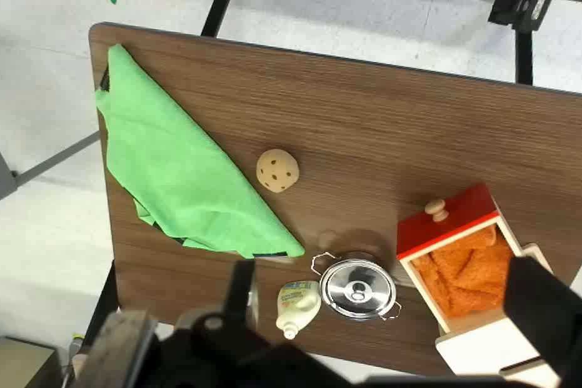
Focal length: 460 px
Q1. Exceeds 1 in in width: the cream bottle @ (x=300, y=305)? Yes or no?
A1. Yes

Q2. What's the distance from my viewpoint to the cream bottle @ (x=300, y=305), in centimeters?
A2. 64.2

